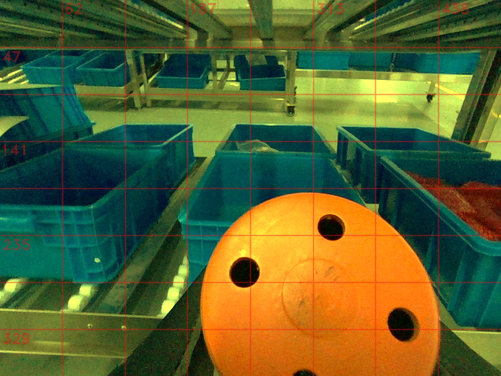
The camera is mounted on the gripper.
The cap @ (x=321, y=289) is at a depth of 6.9 cm.
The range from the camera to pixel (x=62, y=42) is 111.6 cm.
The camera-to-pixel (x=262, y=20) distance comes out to 68.2 cm.
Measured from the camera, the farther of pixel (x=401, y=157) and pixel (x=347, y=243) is pixel (x=401, y=157).
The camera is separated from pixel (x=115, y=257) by 60.7 cm.
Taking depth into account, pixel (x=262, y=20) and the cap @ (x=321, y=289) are 73.4 cm apart.
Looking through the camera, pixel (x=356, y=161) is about 102.6 cm away.
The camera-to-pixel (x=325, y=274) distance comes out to 7.0 cm.
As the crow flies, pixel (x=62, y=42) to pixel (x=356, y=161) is 111.2 cm.
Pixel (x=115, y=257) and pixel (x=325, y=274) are 61.8 cm apart.
